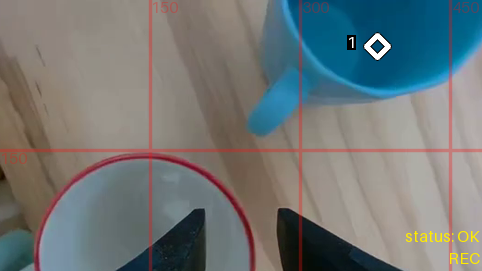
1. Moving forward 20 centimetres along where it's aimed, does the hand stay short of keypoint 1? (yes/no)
No.
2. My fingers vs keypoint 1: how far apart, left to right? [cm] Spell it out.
Right by nine centimetres.
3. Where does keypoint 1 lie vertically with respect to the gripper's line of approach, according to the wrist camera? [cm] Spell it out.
Up by six centimetres.
